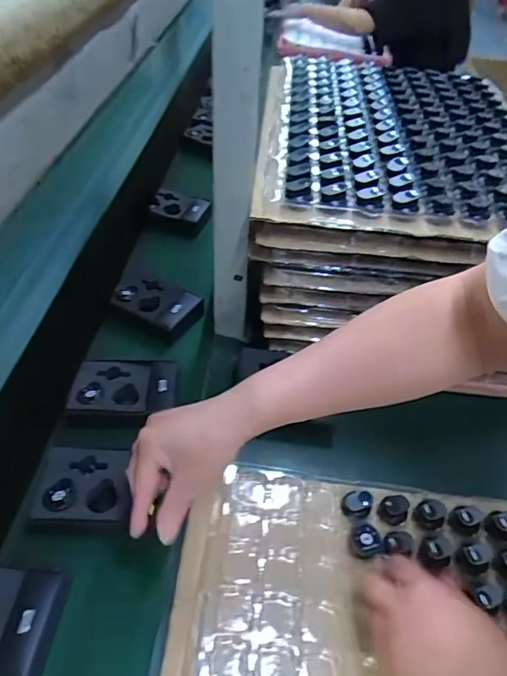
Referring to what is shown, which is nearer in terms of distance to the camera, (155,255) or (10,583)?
(10,583)

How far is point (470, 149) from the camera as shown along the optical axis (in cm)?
61.4

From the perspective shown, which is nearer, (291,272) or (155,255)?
(291,272)

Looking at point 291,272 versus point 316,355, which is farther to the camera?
point 291,272

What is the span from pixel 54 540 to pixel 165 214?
0.584m

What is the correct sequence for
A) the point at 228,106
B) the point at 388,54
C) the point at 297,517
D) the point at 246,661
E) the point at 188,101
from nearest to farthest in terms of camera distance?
1. the point at 246,661
2. the point at 297,517
3. the point at 228,106
4. the point at 188,101
5. the point at 388,54

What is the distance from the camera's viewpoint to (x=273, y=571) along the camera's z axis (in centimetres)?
44.7

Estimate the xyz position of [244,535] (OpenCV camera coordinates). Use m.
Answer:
(-0.009, 0.192, 0.469)

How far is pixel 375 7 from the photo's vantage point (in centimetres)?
184.7

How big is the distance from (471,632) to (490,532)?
0.657 ft

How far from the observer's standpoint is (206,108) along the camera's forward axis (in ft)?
4.154

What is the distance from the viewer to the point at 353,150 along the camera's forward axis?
579mm

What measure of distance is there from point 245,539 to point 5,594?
0.211 m

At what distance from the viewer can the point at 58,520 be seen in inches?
17.83

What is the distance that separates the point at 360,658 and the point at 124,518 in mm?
241

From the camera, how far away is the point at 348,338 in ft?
1.227

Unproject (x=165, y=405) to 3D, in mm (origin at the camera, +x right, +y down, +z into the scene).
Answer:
(-105, 81, 576)

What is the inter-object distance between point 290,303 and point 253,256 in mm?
71

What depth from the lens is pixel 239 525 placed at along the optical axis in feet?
1.559

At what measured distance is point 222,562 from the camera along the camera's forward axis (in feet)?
1.472

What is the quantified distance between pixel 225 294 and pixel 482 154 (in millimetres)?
372

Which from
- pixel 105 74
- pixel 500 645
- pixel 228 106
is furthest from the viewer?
pixel 228 106

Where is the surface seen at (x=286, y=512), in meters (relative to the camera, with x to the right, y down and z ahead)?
(0.034, 0.177, 0.490)
